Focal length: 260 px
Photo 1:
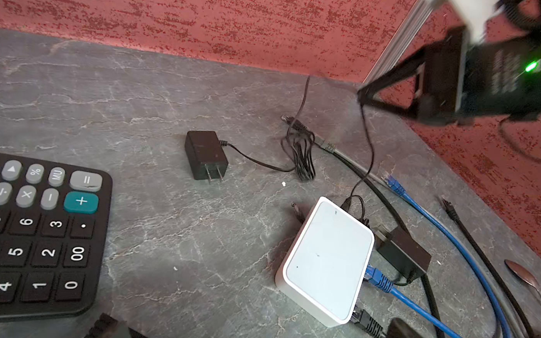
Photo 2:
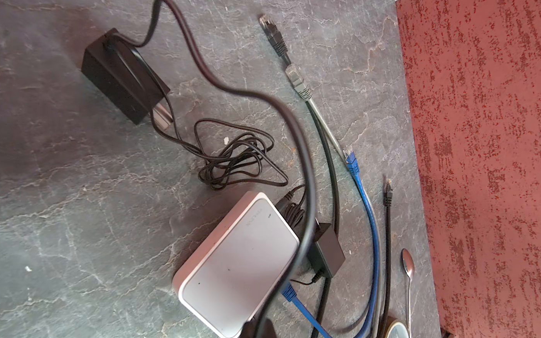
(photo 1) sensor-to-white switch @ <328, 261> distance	24.6 cm.
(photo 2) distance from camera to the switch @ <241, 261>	21.4 cm.
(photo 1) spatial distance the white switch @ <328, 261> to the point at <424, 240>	21.5 cm.
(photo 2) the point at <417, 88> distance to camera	60.5 cm.
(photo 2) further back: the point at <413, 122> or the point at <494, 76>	The point at <413, 122>.
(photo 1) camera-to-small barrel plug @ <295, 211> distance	31.5 cm.
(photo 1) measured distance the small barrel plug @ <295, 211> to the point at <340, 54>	48.7 cm.
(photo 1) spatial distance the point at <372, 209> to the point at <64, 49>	46.9 cm.
